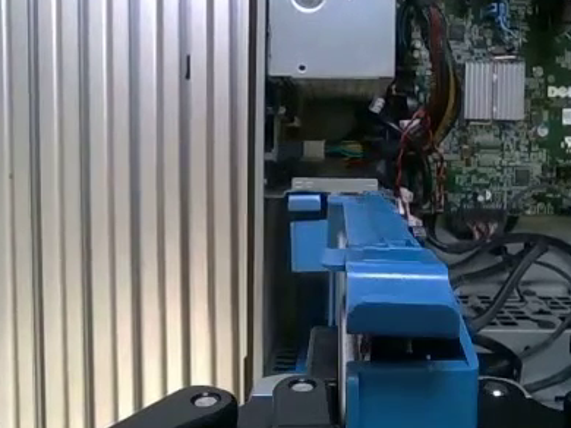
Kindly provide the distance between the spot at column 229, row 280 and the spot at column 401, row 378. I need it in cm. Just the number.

37.0

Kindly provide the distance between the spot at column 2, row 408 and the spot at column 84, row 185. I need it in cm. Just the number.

18.8

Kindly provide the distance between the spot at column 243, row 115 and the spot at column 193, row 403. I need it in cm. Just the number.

35.5

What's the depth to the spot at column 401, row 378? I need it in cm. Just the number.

9.9

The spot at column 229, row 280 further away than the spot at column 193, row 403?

Yep.

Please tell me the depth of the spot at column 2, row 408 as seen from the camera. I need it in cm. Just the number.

48.3

